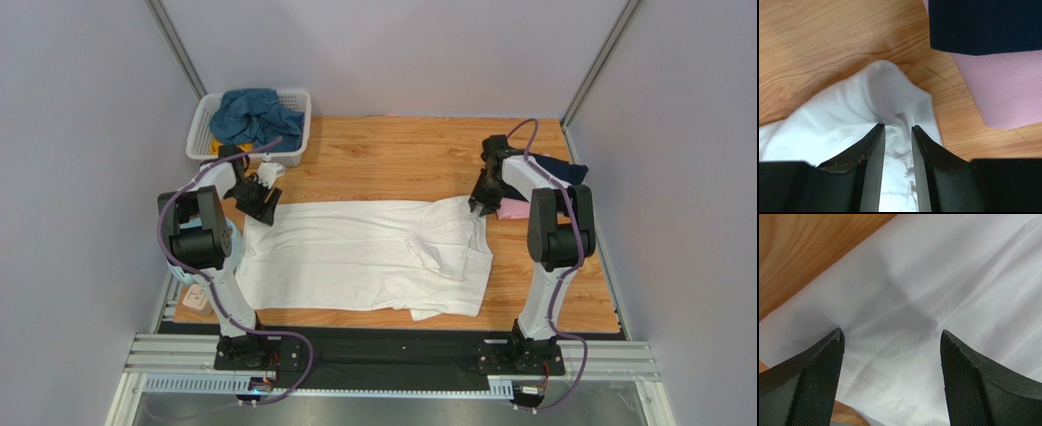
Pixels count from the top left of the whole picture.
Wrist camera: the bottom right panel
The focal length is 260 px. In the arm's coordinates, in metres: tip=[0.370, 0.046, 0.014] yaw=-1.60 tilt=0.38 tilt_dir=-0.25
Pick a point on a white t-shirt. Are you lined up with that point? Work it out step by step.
White t-shirt: at (1006, 277)
Spot straight below the gripper: (890, 331)
Gap right in the image ~ 0.065 m
Gap up in the image ~ 0.032 m
Image right, in the arm's axes = (cos(yaw), sin(yaw)) = (cos(-1.60), sin(-1.60)) = (-0.029, -1.000)
Image up, in the arm's axes = (-sin(yaw), cos(yaw)) = (1.000, -0.029)
Move = gap right * image right + gap up * image up = 0.065 * (-0.029, -1.000) + 0.032 * (1.000, -0.029) = (0.030, -0.066) m
Goal = tip + move = (0.370, 0.046) + (0.030, -0.066) = (0.400, -0.020) m
Distance to move = sqrt(0.030**2 + (-0.066)**2) = 0.072 m
Lined up (within 0.02 m)? 0.072 >= 0.02, so no
